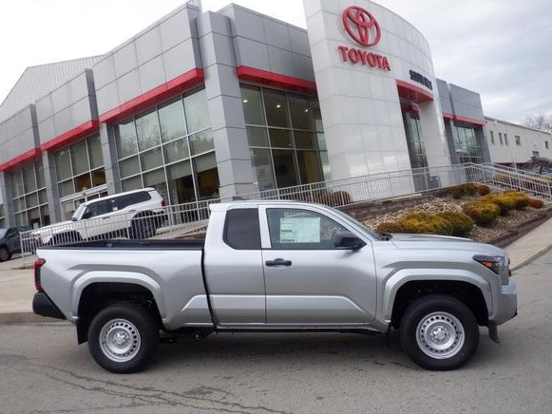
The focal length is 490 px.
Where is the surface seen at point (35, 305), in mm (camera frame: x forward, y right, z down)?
(5341, -2586, 1058)

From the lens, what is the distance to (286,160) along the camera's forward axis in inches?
823

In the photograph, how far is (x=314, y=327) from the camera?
489 cm

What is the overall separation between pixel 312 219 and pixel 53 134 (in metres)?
24.1

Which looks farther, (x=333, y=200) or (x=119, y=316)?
(x=333, y=200)

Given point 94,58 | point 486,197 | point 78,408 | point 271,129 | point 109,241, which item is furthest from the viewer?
point 94,58

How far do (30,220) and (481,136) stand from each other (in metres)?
36.0

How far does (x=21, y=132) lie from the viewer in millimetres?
28033

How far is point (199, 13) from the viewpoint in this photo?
18.5 m

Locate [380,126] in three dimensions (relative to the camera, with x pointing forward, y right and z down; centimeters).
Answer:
(2149, 456, -350)

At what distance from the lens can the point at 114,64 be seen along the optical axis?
21.5 meters

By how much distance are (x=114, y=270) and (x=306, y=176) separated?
1705 centimetres

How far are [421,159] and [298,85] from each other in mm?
12096

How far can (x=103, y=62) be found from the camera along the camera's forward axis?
2214 centimetres

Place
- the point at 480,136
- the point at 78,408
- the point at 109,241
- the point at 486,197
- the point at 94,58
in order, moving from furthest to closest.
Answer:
the point at 480,136 → the point at 94,58 → the point at 486,197 → the point at 109,241 → the point at 78,408

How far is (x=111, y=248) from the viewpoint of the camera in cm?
527

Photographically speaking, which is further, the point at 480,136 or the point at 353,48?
the point at 480,136

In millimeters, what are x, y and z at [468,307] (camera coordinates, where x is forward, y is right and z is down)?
(5063, 1993, 1036)

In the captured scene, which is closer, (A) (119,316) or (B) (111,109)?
(A) (119,316)

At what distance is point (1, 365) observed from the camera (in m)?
5.88

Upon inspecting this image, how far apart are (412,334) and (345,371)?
30.4 inches

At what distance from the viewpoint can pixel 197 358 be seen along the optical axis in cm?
569

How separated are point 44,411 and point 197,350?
1.97 meters
